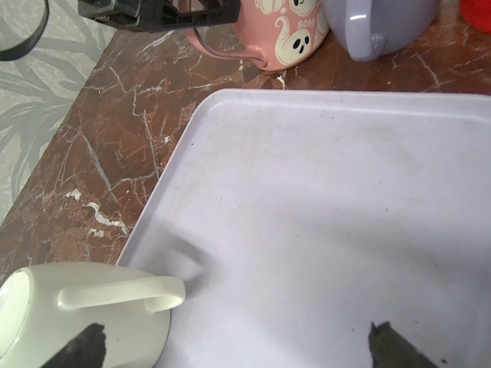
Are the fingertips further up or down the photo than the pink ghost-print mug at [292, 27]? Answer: Down
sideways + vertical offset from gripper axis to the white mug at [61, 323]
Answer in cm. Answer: Left by 10.2cm, down by 5.4cm
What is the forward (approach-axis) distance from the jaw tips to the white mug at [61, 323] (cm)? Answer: 4.8cm
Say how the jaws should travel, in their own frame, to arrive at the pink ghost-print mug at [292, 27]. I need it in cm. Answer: Right by 5.4cm, up by 9.7cm, forward by 20.3cm
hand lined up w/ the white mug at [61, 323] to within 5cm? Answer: Nope
